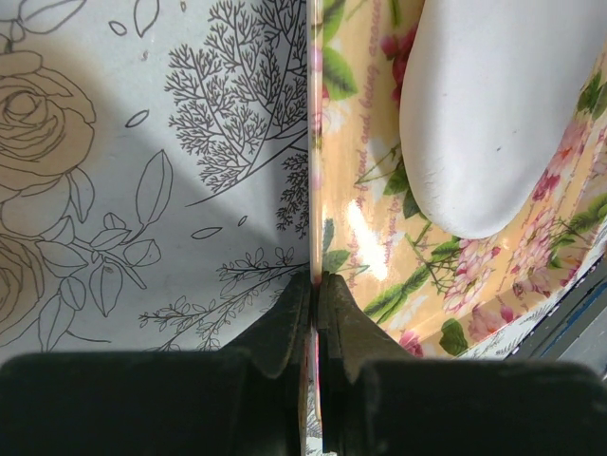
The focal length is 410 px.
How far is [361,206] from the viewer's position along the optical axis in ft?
0.46

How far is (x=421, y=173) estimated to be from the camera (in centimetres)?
12.8

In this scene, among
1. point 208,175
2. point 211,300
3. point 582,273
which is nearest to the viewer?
point 208,175

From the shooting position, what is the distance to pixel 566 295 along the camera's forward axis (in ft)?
1.11

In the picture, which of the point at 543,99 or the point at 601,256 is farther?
the point at 601,256

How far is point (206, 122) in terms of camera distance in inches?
4.10

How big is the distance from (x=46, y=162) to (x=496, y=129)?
0.13 metres

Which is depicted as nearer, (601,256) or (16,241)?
(16,241)

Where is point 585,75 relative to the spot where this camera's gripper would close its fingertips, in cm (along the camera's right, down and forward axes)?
(10.9, -8.2, 1.0)

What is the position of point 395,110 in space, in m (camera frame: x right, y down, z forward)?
(0.029, -0.037, 0.128)

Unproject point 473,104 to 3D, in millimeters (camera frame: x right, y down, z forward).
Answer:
(52, -38, 122)

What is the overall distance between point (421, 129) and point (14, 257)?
10.9 centimetres

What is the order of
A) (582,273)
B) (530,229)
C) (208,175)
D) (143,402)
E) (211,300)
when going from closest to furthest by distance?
(143,402), (208,175), (211,300), (530,229), (582,273)

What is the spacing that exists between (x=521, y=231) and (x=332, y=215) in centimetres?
13.8

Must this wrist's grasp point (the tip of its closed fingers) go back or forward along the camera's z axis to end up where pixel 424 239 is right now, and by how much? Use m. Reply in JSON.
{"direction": "forward", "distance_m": 0.023}

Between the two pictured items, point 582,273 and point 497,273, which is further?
point 582,273

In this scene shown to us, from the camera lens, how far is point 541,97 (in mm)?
144

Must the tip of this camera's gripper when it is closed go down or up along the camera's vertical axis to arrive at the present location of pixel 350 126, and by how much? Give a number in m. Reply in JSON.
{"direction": "up", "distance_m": 0.051}

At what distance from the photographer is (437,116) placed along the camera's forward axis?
115 millimetres

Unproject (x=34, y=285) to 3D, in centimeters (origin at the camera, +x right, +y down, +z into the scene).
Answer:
(-6.5, 1.4, 10.2)

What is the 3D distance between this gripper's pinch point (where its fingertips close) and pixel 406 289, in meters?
0.06

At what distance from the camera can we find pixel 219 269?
129 millimetres

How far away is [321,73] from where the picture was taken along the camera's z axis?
10.8 centimetres

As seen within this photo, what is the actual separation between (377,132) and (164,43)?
6.6 cm

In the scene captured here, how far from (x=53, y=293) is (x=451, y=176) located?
0.12 meters

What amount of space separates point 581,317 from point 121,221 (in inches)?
17.51

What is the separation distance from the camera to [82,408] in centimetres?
3.1
